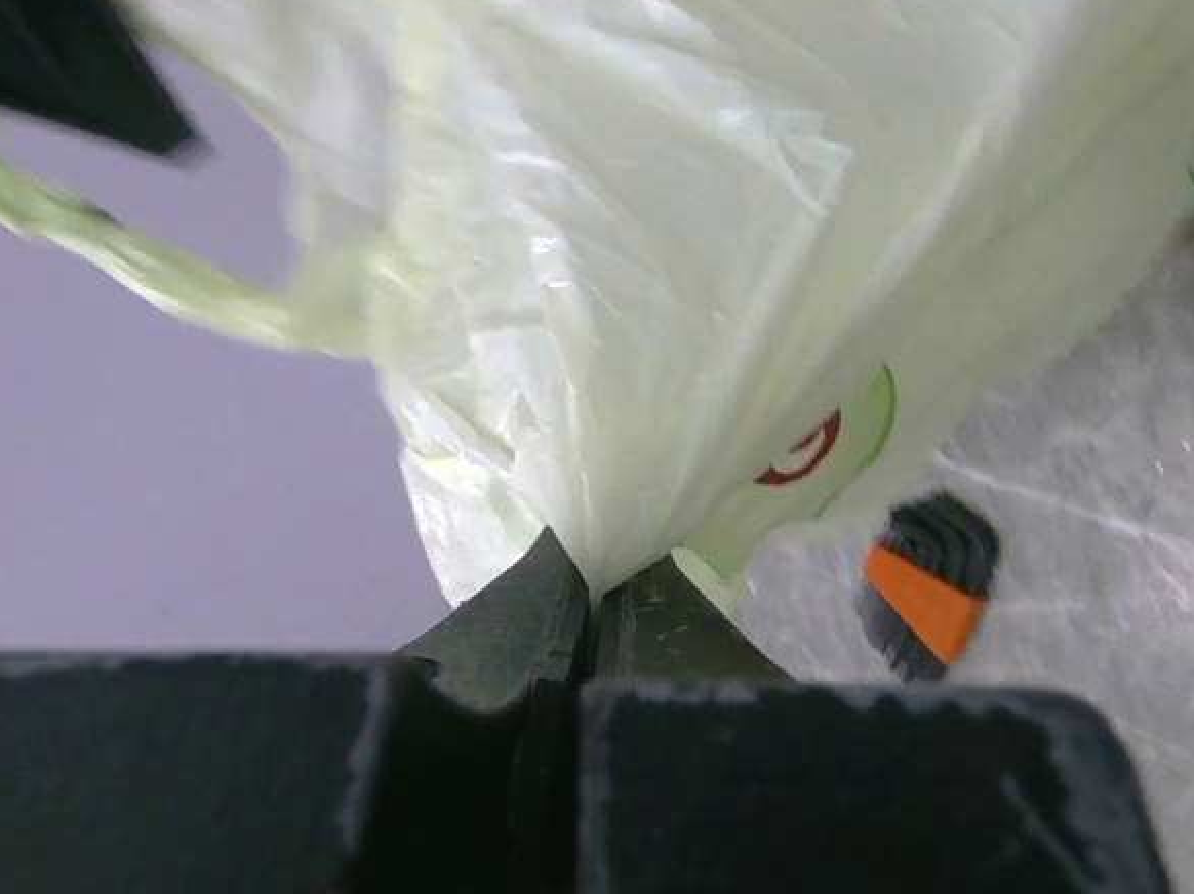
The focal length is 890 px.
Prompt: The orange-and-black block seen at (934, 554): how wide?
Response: 1.9 inches

